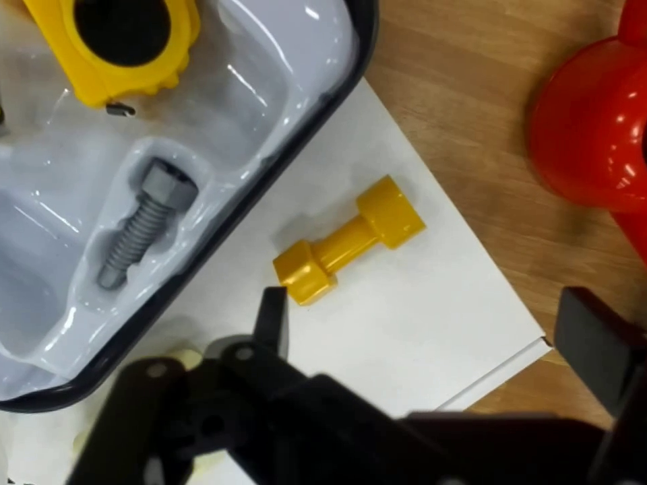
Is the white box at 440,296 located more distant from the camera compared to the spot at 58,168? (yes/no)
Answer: yes
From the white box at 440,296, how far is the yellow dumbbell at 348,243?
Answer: 6.4 cm
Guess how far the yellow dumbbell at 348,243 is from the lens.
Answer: 22.0 cm
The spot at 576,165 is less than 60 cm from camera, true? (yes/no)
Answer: yes
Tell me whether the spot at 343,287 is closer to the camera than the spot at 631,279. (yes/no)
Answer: yes
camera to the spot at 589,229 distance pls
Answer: 36.5 cm
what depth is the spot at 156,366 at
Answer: 10.7 cm
